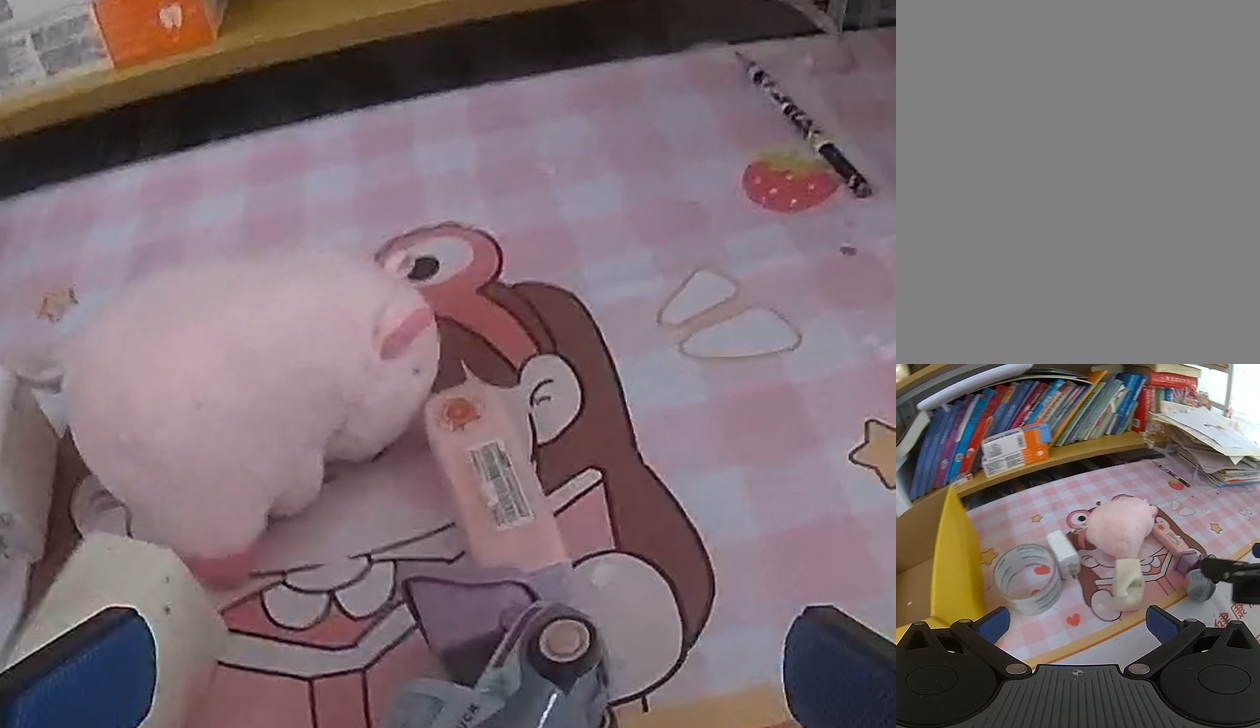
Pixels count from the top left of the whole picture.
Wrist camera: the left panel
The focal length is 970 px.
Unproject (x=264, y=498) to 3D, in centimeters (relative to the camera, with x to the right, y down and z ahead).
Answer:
(-5.1, 3.7, 26.7)

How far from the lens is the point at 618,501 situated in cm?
27.6

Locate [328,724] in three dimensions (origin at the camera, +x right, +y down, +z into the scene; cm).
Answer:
(-3.1, 9.3, 24.1)

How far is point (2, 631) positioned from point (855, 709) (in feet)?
0.86

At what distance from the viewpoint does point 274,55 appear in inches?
18.73

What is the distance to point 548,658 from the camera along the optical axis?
7.74 inches

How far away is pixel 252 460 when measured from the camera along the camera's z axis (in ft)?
0.85

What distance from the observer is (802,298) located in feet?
1.05

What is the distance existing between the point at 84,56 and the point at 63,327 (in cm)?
17.2

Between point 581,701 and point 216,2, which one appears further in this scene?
point 216,2

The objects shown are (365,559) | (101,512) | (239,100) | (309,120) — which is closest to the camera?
(365,559)

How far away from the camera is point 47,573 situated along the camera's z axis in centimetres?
29.5

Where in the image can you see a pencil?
(804, 125)

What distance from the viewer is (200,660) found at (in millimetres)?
248

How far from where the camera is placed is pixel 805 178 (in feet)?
1.22

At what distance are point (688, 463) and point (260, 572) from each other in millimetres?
130

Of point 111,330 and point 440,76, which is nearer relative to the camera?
point 111,330

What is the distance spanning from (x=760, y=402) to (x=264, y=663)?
16.7cm
